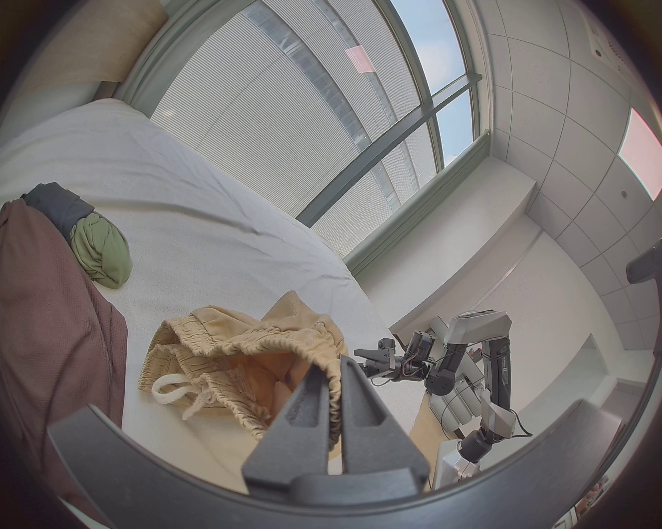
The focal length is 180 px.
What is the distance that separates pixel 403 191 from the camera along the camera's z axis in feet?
5.958

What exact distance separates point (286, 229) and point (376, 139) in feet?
3.821

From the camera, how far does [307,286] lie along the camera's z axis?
27.48 inches

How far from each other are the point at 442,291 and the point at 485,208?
1.171 m

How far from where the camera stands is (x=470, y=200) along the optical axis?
1804mm

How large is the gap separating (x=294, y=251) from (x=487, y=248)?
96.23 inches

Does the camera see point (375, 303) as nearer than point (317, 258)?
No

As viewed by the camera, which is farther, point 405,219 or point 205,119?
point 405,219

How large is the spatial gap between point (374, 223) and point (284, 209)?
3.378ft

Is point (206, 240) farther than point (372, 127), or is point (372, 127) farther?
point (372, 127)

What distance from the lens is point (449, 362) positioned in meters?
0.335

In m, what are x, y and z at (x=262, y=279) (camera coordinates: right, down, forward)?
(-0.198, 0.043, 0.499)

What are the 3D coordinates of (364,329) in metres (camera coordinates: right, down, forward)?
(0.164, 0.313, 0.822)

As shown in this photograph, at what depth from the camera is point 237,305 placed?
0.360 m

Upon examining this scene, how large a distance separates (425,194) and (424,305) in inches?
52.34

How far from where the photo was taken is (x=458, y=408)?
1450 millimetres

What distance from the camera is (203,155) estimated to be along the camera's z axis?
2.786 feet

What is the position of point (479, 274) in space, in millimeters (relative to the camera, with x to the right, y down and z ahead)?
(2141, 143, 2111)

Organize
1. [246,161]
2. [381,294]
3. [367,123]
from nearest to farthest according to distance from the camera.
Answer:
[246,161], [367,123], [381,294]

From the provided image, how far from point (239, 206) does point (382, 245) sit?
1.678 m

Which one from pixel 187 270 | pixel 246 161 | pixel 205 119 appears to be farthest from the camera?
pixel 246 161

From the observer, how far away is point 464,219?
1.803 m

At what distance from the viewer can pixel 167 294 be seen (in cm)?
23.8
